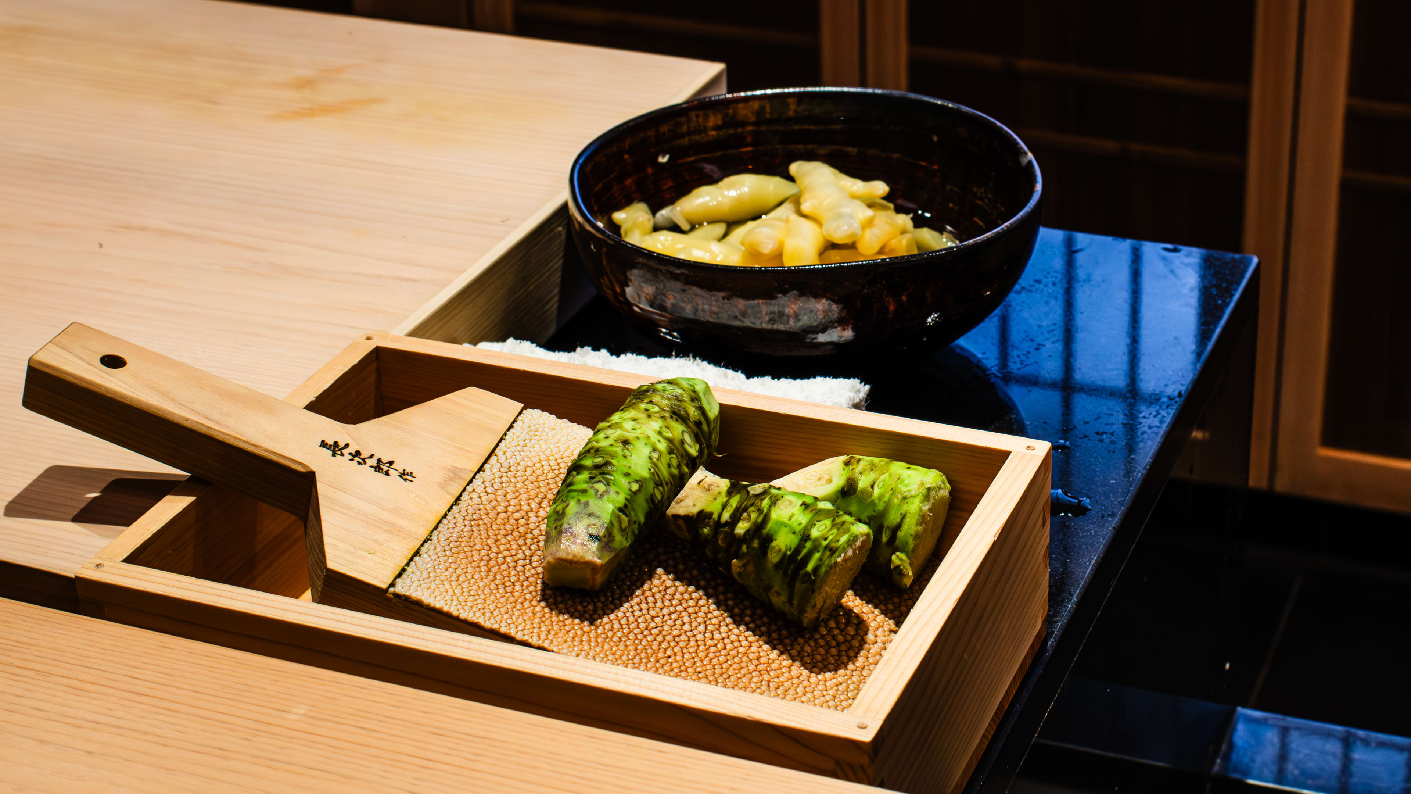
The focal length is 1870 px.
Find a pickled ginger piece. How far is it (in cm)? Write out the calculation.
Pixel: (732, 199)
Opposite edges: (672, 212), (797, 185)
Size in the image = √((797 - 672)² + (212 - 185)²) = 128 px
Actual size ≈ 6.4 cm
Depth = focal length · actual size / size in the image = 1870 · 6.4 / 128 = 93.5 cm
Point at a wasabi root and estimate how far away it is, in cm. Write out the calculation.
Pixel: (628, 479)
Opposite edges: (549, 584), (702, 380)
Size in the image = √((702 - 549)² + (584 - 380)²) = 255 px
Actual size ≈ 9.8 cm
Depth = focal length · actual size / size in the image = 1870 · 9.8 / 255 = 71.9 cm
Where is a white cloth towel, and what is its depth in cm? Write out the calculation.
Pixel: (702, 370)
Opposite edges: (476, 345), (865, 396)
Size in the image = √((865 - 476)² + (396 - 345)²) = 392 px
Actual size ≈ 17.8 cm
Depth = focal length · actual size / size in the image = 1870 · 17.8 / 392 = 84.9 cm
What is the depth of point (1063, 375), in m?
0.91
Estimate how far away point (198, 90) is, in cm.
116.5
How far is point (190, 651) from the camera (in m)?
0.66
